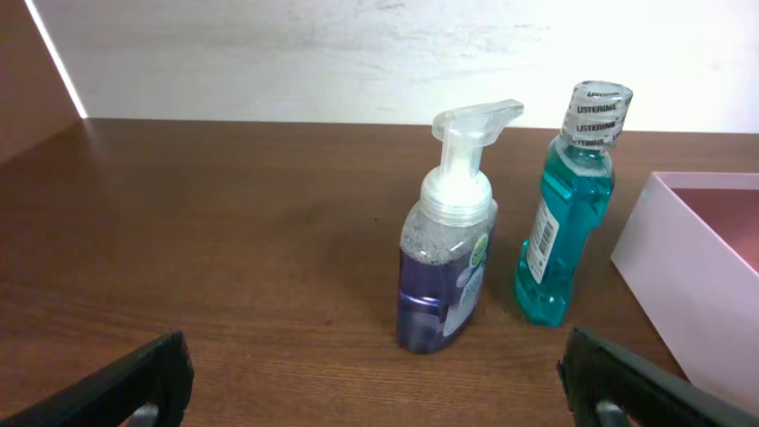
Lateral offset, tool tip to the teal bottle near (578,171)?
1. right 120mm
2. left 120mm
1
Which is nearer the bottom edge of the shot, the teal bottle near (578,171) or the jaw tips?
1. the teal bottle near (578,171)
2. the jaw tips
2
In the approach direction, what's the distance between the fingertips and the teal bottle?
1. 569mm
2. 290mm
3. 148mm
3
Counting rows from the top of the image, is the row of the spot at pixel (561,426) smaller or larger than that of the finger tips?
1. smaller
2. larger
2
